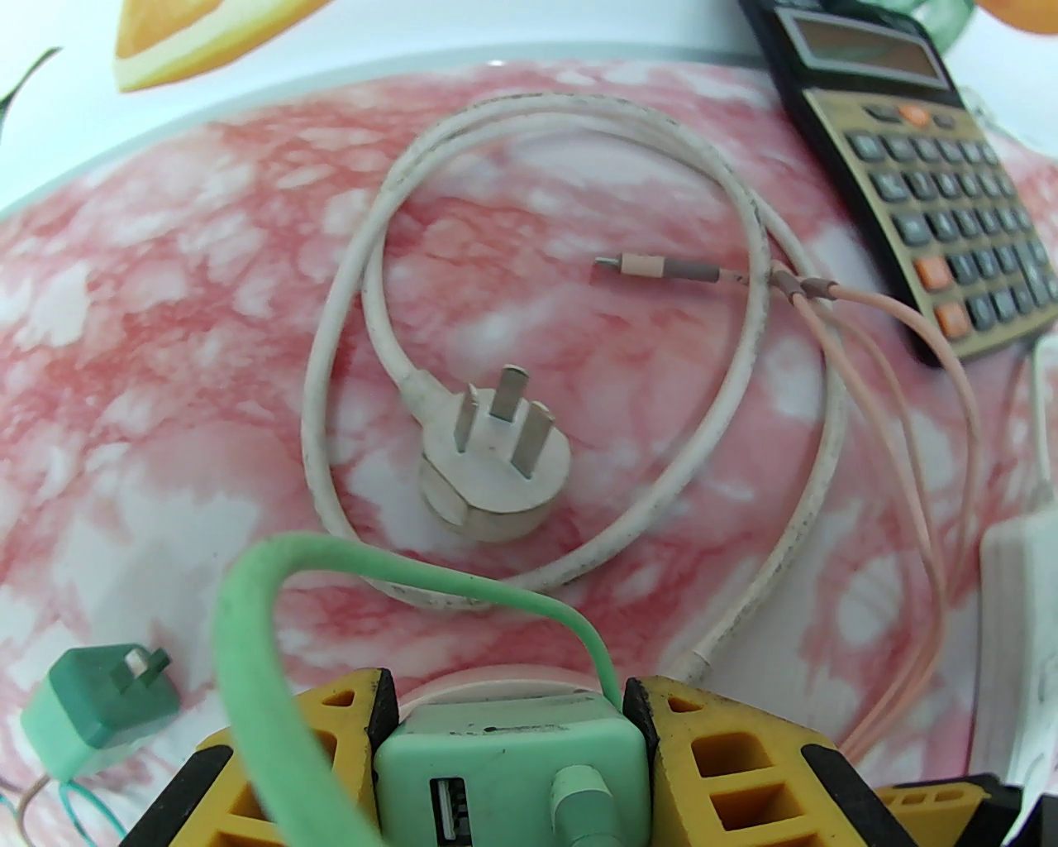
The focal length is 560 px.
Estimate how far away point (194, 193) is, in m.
0.183
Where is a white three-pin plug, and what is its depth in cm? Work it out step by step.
Pixel: (493, 469)
Edge pixels: (450, 395), (533, 529)
Apparent size = √((533 − 450)² + (529 − 395)²) = 158 px
Real size ≈ 4.1 cm
Depth = focal length × real size / apparent size = 560 × 4.1 / 158 = 14.5 cm
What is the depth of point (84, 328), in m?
0.167
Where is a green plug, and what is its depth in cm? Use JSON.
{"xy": [101, 701], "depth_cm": 9.7}
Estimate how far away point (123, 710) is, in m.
0.103
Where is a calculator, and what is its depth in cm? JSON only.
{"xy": [864, 86], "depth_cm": 16.9}
